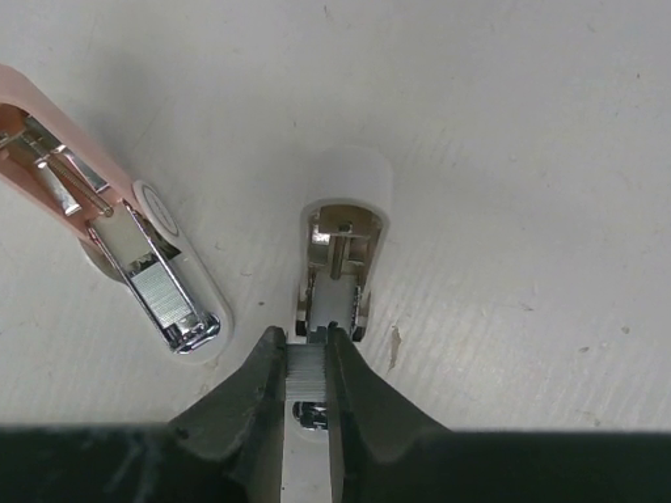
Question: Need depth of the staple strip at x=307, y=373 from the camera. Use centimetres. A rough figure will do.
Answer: 15 centimetres or so.

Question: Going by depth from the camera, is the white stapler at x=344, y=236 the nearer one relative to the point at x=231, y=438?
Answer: Nope.

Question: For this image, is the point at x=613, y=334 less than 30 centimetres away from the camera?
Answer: Yep.

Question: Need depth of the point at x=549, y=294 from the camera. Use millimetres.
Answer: The depth is 190 millimetres.

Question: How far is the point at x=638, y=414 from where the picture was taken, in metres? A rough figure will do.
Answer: 0.19 metres or so.

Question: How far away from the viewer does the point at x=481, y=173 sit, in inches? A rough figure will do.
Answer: 7 inches.

